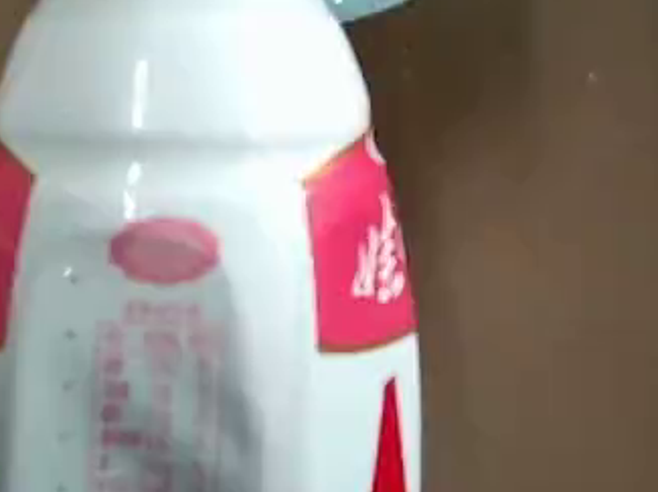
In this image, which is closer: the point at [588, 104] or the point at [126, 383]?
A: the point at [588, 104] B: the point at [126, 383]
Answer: B: the point at [126, 383]
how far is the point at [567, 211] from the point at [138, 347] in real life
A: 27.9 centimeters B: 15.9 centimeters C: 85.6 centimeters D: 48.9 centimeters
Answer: B: 15.9 centimeters
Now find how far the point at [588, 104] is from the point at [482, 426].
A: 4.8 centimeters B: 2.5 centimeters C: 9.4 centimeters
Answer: C: 9.4 centimeters
